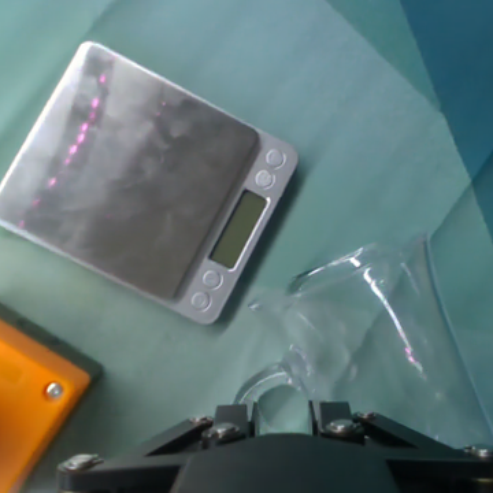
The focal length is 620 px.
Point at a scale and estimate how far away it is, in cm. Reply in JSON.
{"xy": [145, 182], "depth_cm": 31.1}
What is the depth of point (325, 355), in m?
0.328
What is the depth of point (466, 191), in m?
0.345
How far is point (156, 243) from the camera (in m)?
0.311
